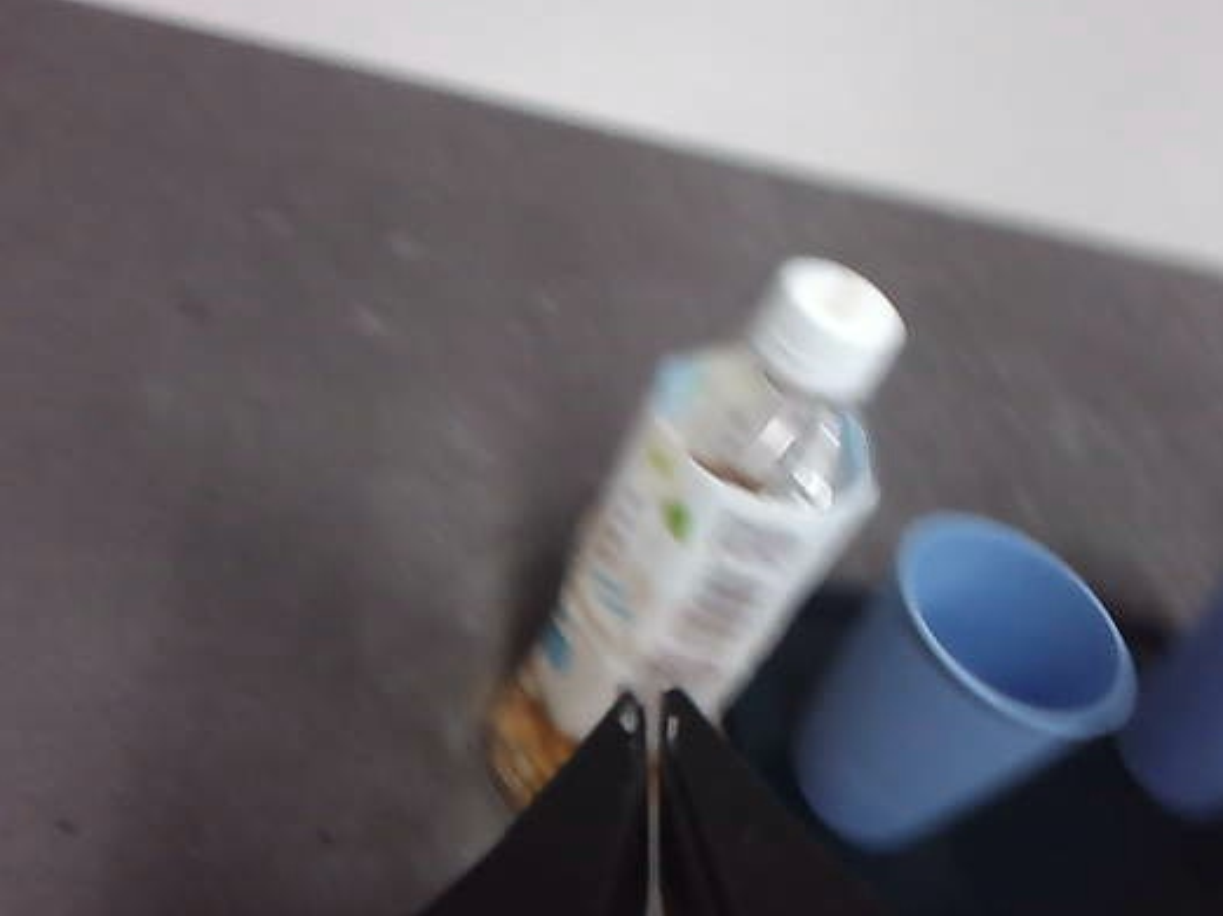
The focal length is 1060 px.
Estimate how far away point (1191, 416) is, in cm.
72.2
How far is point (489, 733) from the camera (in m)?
0.368
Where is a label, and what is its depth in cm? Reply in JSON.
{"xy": [691, 574], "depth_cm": 26.7}
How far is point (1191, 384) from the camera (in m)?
0.756
